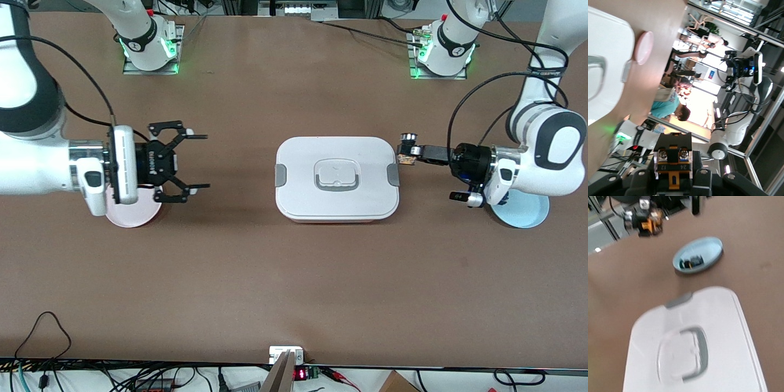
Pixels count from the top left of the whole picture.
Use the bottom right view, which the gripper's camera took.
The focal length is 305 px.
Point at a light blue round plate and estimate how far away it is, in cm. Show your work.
Location: (698, 256)
Opposite edges: (674, 267), (722, 243)
Size in the image = √((722 - 674)² + (267 - 243)²) = 54 px
Real size ≈ 18.5 cm
Distance from the camera = focal length · real size / size in the image = 305 · 18.5 / 54 = 104.5 cm
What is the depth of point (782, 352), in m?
0.630
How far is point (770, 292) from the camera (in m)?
0.783
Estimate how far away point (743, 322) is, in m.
0.505
